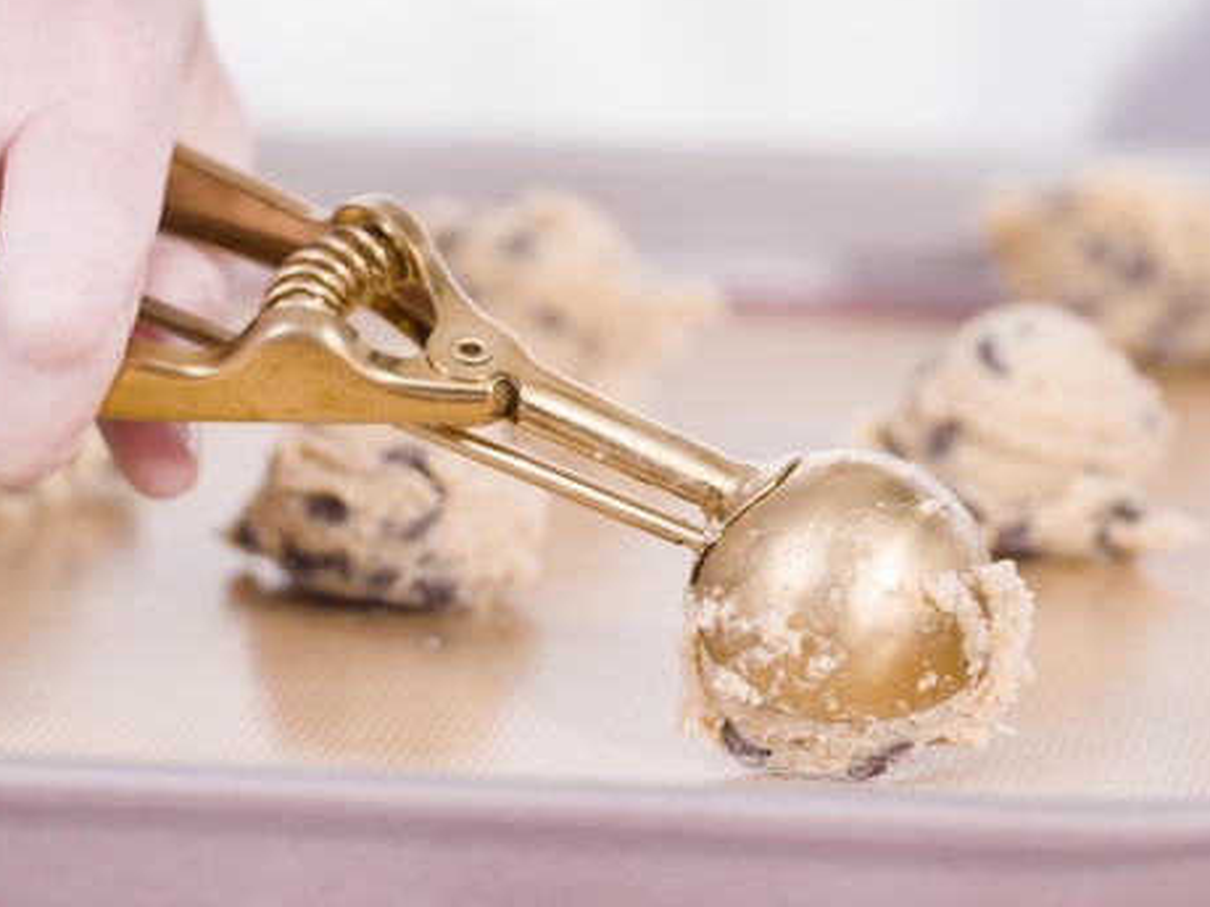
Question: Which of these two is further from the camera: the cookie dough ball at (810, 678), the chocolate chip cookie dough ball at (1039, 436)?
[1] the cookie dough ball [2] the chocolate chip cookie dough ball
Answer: [2] the chocolate chip cookie dough ball

